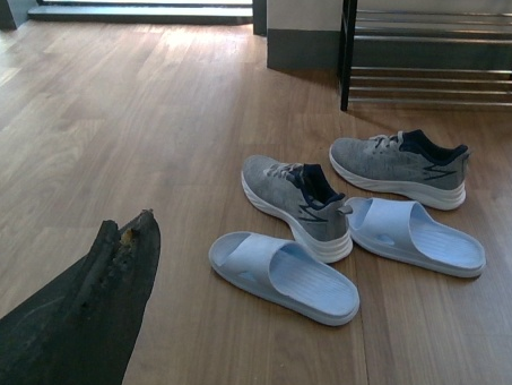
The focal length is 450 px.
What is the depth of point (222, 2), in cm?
184.6
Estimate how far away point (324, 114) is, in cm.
107.3
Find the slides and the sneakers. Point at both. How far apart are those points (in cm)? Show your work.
Slides: pixel (284, 276), depth ≈ 64.7 cm
Sneakers: pixel (296, 204), depth ≈ 73.2 cm
Difference in the image plane ≈ 9.2 cm
Depth difference = 73.2 - 64.7 = 8.5 cm
Distance = sqrt(difference in the image plane^2 + depth difference^2) = sqrt(9.2^2 + 8.5^2) = 12.5 cm
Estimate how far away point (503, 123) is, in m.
1.032
